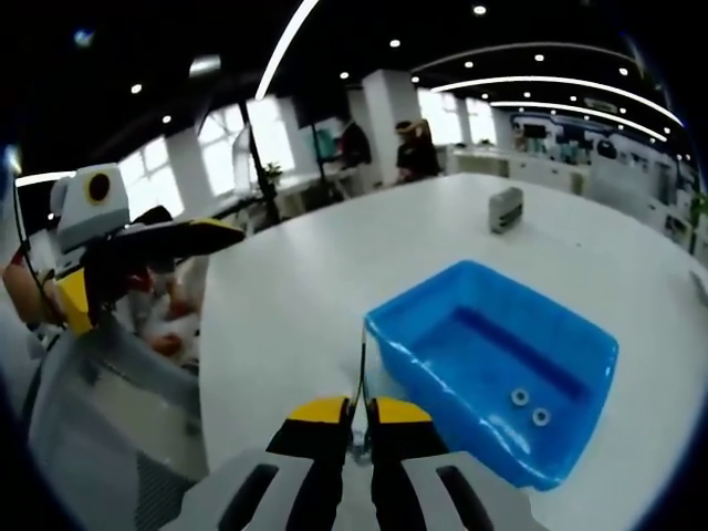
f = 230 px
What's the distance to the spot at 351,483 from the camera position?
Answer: It's about 11.1 cm away.
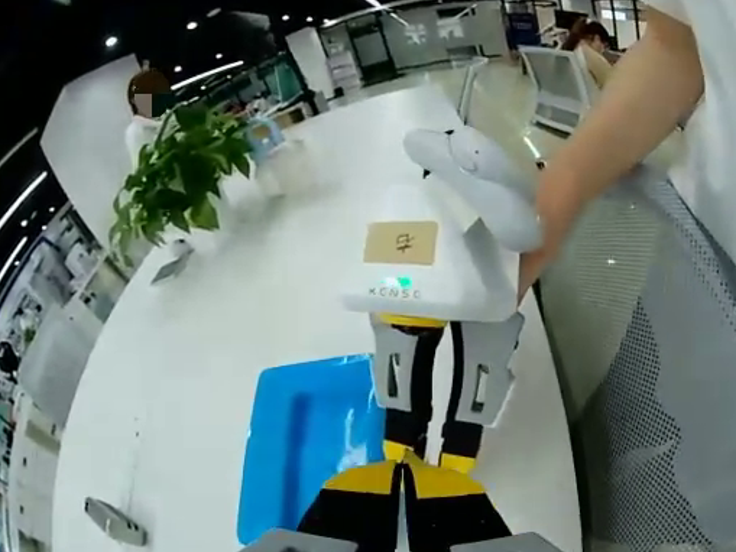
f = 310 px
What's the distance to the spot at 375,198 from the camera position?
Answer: It's about 54.2 cm away.
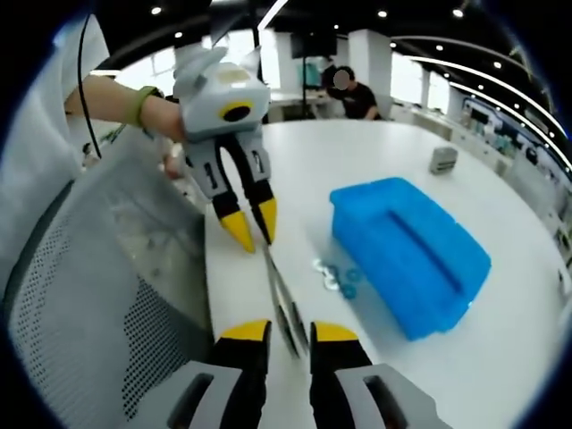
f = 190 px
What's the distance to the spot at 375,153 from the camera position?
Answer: It's about 42.6 cm away.
